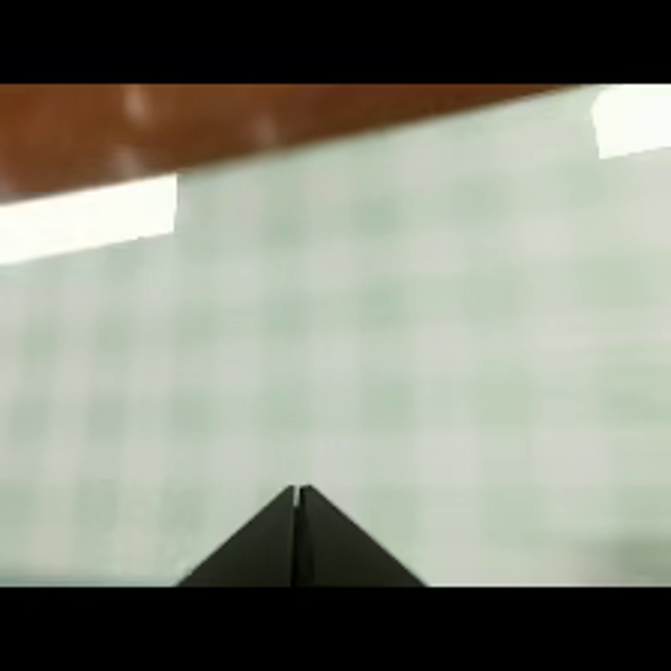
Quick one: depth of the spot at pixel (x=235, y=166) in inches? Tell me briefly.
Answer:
It's about 22.9 inches away.
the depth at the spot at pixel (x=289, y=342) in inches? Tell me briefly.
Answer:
About 20.6 inches from the camera.
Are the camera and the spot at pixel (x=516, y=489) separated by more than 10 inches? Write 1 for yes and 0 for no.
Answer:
1
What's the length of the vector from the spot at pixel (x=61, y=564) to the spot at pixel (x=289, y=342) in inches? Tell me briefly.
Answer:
Close to 9.5 inches.
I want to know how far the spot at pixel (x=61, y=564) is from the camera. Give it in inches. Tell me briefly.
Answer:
I'd say 20.6 inches.
